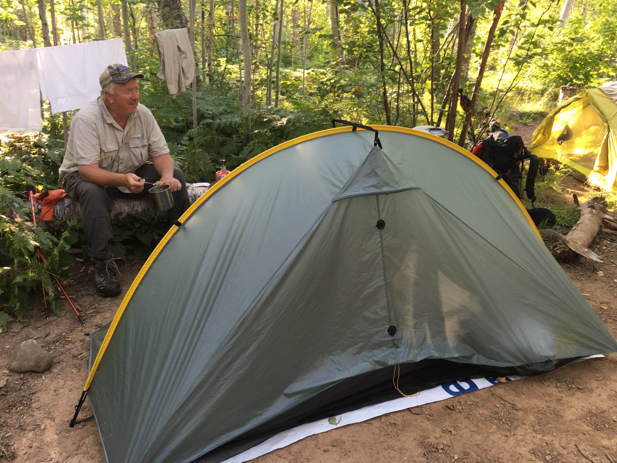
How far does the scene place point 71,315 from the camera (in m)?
3.45

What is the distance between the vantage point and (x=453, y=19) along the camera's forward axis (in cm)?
595

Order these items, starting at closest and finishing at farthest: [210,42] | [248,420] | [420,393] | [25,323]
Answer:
[248,420], [420,393], [25,323], [210,42]

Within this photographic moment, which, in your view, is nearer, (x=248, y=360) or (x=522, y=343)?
(x=248, y=360)

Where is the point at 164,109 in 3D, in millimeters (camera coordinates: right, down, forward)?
(-1879, -1583, 5678)

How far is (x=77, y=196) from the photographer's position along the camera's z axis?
370cm

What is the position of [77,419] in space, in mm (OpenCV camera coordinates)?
(-1331, 1081, 2512)

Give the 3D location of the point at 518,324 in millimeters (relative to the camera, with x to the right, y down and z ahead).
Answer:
(1327, 587, 2715)

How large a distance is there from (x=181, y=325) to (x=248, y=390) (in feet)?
1.65

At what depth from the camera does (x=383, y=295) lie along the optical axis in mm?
2567

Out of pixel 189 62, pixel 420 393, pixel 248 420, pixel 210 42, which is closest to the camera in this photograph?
pixel 248 420

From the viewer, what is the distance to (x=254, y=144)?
553 cm

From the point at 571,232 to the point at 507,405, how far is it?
9.29 ft

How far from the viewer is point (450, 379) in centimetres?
278

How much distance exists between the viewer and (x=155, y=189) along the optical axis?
342cm

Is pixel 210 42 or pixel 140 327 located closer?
pixel 140 327

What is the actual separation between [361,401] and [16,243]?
2675 millimetres

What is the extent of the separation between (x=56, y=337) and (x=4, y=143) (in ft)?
8.25

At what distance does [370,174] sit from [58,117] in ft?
14.9

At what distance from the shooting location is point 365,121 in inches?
265

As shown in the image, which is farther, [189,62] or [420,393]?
[189,62]

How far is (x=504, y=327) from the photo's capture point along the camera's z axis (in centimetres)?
269

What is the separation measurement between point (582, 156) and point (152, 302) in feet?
22.9
